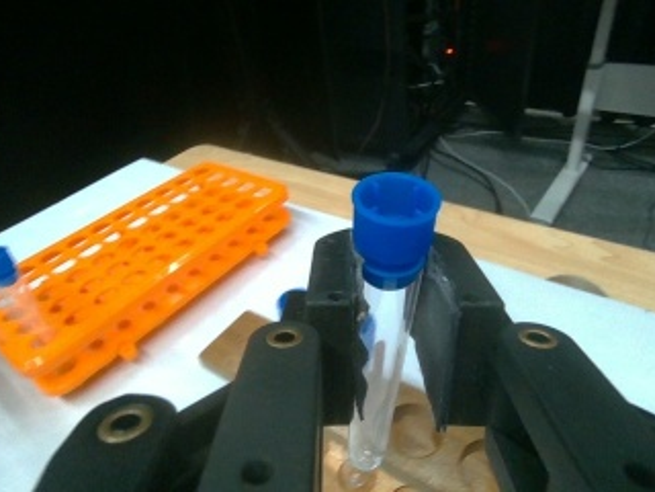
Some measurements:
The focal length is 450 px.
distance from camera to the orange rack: 32.4 centimetres
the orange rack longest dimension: 23.5 centimetres
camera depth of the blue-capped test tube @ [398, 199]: 8.4 centimetres
